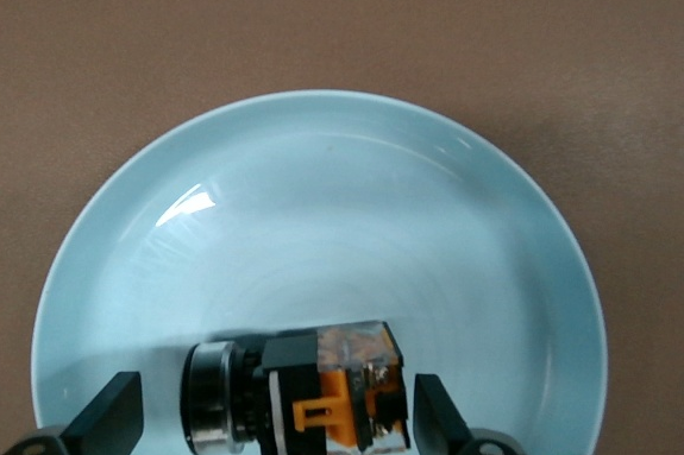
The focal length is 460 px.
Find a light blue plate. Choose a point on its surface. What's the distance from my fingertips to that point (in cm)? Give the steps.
Where the fingertips would meet: pixel (278, 398), depth ≈ 16.4 cm
Light blue plate: pixel (301, 208), depth ≈ 15.7 cm
Forward = object depth - fingertip depth = 15.7 - 16.4 = -0.7 cm
Right of the fingertips ≈ 0.8 cm
Down from the fingertips ≈ -6.8 cm
Total distance = sqrt(forward^2 + right^2 + down^2) = sqrt((-0.7)^2 + 0.8^2 + (-6.8)^2) = 6.9 cm
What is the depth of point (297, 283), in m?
0.160
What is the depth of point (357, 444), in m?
0.134
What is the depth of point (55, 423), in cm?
15.1
